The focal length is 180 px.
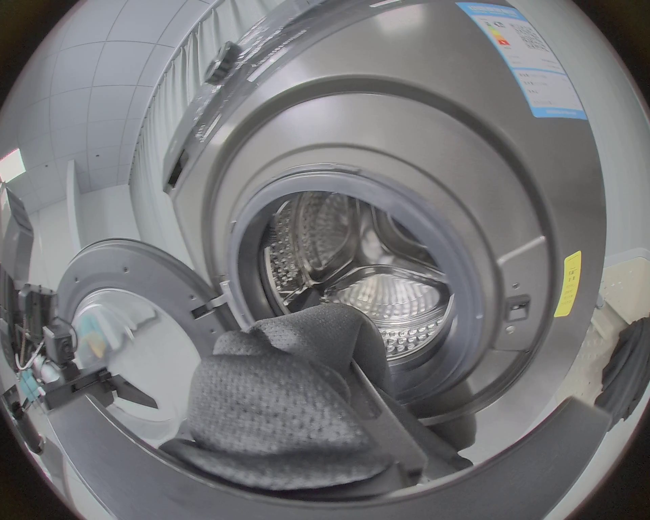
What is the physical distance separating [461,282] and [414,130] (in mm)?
114

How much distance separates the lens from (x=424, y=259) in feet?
1.29

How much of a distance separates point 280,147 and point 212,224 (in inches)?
6.84

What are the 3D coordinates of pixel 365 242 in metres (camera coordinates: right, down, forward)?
(0.102, -0.042, 0.439)

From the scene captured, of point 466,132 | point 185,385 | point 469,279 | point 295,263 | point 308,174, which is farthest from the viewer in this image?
point 295,263

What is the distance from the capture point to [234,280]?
0.837 feet

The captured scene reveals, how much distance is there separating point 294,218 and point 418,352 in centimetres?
46.7

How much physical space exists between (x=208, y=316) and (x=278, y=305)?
133 millimetres

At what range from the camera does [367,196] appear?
0.410 feet

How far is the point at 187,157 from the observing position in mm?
213

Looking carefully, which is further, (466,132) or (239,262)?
(239,262)

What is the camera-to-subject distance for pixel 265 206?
0.578 feet

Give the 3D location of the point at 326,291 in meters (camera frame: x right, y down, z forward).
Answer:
(0.002, 0.106, 0.578)

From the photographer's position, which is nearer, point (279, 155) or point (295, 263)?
point (279, 155)

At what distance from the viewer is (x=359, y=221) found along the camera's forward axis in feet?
1.40

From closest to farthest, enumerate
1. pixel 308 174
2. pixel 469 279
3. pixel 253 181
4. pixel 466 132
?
1. pixel 466 132
2. pixel 469 279
3. pixel 308 174
4. pixel 253 181

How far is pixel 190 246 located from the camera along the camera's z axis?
302mm

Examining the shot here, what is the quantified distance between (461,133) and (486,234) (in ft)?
0.23

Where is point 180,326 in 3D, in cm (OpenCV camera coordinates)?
(-24.8, 11.5, 23.6)

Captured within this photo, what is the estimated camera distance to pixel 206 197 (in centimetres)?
21.9

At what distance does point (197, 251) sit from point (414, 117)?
37.4 centimetres

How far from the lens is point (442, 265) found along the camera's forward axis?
115 mm

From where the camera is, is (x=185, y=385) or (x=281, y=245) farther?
(x=281, y=245)
